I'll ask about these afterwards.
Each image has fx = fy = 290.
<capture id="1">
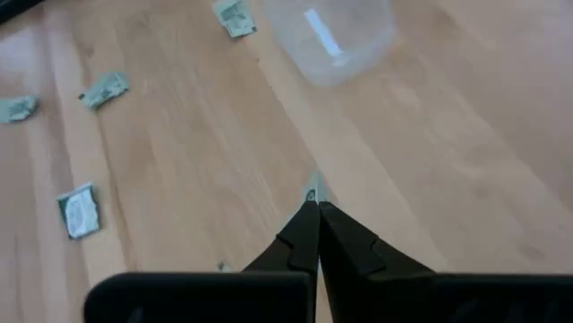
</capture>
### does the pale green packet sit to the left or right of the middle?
left

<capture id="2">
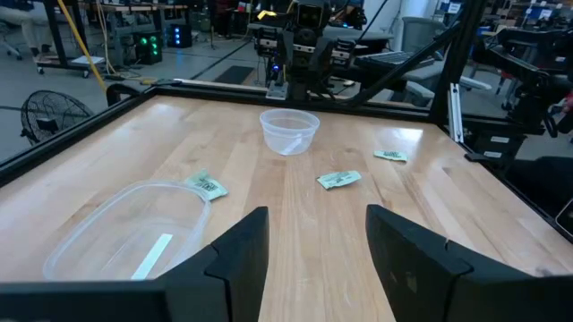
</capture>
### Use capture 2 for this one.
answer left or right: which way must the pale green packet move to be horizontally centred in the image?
right

